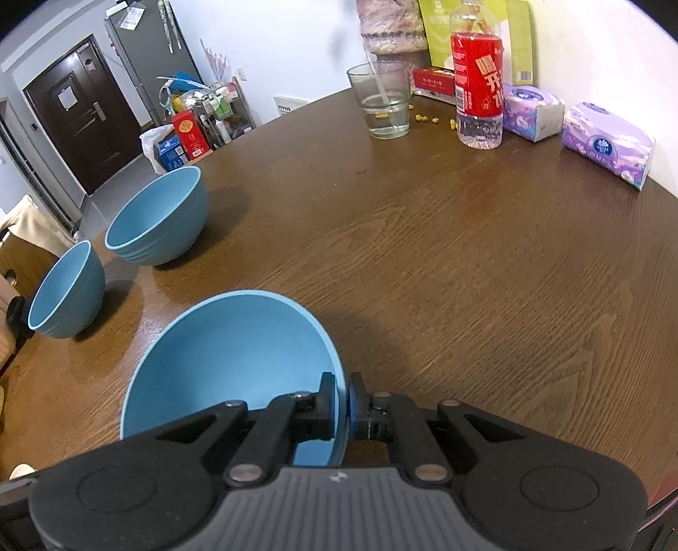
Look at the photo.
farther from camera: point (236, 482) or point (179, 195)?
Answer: point (179, 195)
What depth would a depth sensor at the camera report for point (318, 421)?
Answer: ~3.5 inches
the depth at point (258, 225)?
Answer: ~13.6 inches
